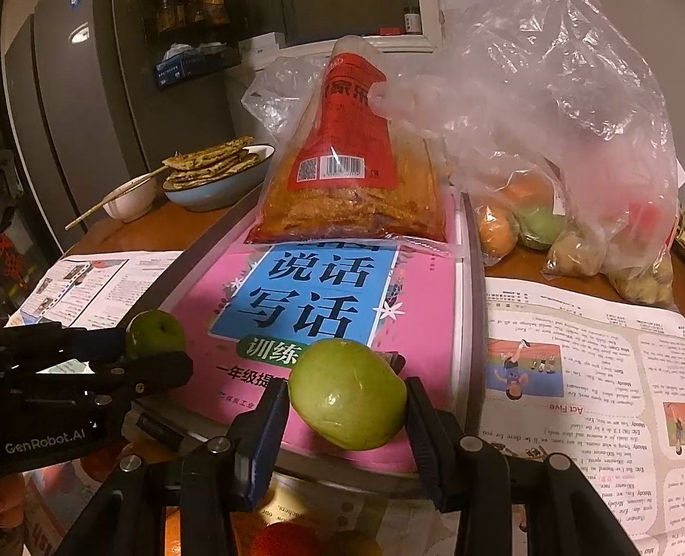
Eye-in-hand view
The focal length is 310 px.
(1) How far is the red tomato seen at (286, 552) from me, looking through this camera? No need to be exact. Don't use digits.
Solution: eight centimetres
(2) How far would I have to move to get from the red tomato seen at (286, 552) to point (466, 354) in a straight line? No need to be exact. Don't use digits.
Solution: thirteen centimetres
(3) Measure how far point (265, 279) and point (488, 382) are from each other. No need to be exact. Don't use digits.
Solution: eighteen centimetres
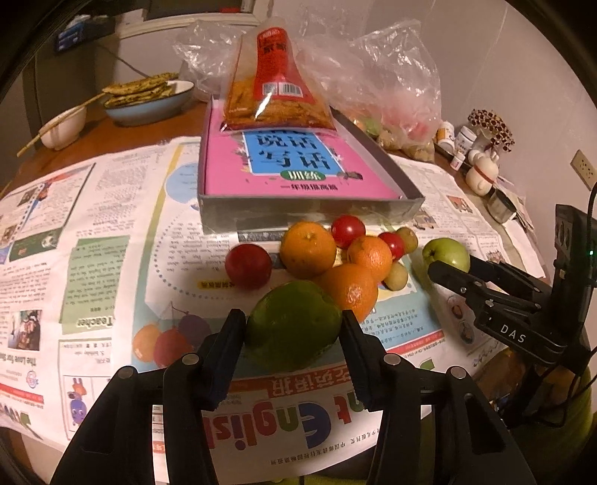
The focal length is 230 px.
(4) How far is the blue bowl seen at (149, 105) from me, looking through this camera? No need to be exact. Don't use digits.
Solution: twenty-five centimetres
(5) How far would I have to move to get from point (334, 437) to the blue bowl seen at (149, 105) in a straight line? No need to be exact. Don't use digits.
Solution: forty-six centimetres
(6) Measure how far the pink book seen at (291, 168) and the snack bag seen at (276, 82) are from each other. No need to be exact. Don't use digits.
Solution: fifteen centimetres
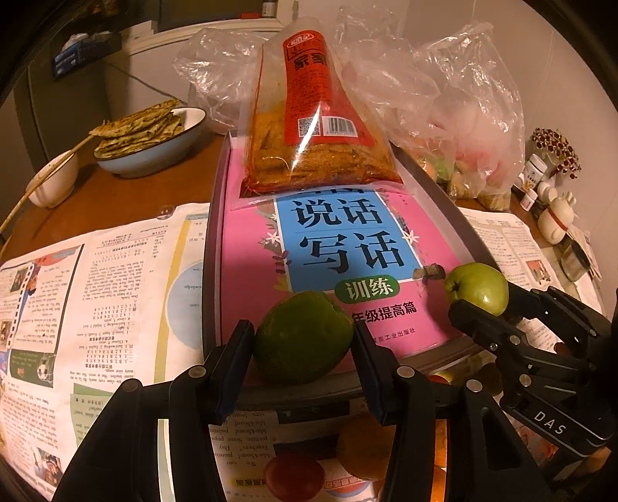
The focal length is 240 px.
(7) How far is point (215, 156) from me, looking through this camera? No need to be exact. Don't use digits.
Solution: twenty-nine centimetres
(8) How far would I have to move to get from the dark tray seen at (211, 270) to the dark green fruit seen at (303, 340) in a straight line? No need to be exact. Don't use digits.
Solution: eight centimetres
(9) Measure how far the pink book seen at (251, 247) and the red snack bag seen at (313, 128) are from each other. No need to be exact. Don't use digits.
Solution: thirteen centimetres
